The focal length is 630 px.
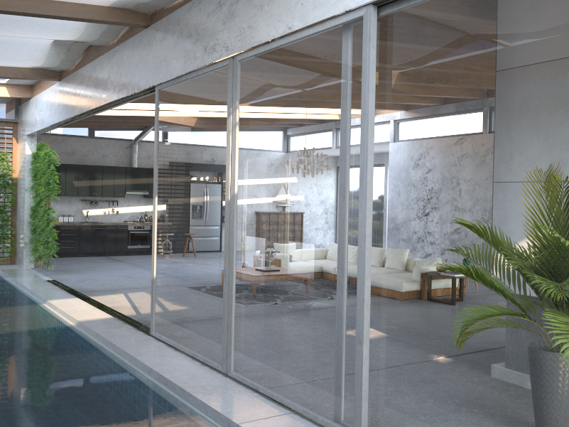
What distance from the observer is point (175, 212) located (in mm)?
6460

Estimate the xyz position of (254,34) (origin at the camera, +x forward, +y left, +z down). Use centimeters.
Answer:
(506, 24, -144)

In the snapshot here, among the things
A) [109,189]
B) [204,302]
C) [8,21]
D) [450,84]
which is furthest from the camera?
[109,189]

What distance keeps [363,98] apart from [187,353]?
3.36 metres

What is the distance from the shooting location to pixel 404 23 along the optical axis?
146 inches

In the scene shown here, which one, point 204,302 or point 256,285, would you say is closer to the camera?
point 256,285

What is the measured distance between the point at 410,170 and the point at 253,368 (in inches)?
89.2

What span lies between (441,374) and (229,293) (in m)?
2.38

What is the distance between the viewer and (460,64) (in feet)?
11.0

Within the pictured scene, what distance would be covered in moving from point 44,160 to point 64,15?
21.1 feet

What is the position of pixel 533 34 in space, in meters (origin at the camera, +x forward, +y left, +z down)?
(2.96, -1.19, -0.86)

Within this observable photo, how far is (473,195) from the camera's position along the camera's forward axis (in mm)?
3262

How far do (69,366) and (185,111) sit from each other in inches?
104

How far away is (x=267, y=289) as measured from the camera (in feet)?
16.0

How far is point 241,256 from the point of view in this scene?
5253 millimetres

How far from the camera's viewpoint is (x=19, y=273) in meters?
12.4

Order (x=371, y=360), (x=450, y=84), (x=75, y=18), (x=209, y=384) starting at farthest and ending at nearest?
(x=75, y=18) > (x=209, y=384) > (x=371, y=360) > (x=450, y=84)

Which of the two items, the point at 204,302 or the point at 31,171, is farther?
the point at 31,171

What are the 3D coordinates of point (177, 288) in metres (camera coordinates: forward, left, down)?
(6.39, 1.07, 0.76)

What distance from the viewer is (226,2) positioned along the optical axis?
5.48 metres

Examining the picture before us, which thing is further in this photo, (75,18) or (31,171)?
(31,171)

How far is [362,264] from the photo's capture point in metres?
3.89

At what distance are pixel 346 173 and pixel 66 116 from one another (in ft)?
24.5
